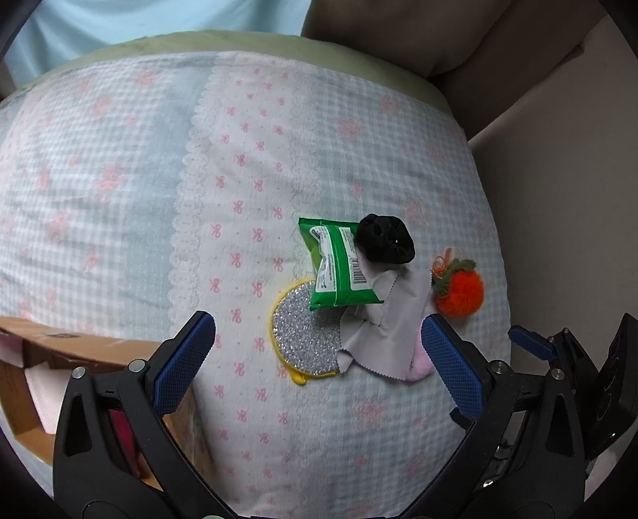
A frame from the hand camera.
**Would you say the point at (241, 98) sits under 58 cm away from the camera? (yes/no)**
Yes

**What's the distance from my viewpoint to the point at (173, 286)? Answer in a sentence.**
The estimated depth of the point at (173, 286) from the camera is 0.264 m.

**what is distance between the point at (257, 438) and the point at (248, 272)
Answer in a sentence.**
Measured in 3D, the distance from the point at (257, 438) to the point at (248, 272) is 0.220 m.

